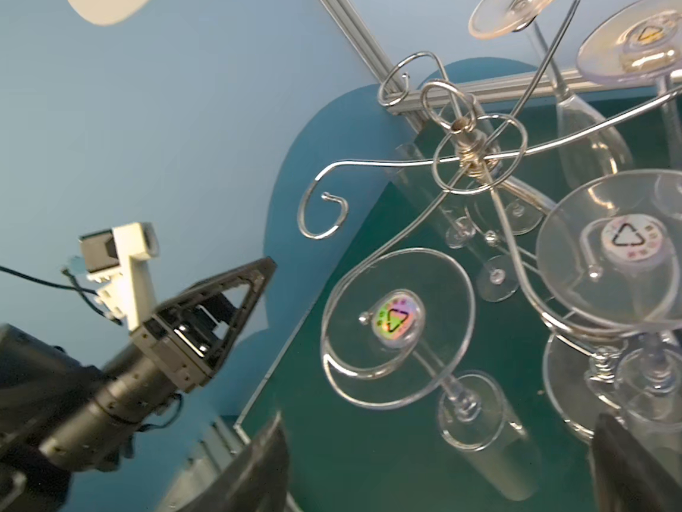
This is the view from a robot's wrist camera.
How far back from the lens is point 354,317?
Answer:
About 7.8 in
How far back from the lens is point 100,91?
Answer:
About 26.4 in
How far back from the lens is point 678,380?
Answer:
About 6.9 in
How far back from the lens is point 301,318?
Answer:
About 32.9 in
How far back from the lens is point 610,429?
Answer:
About 3.1 in
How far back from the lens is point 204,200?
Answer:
About 30.4 in
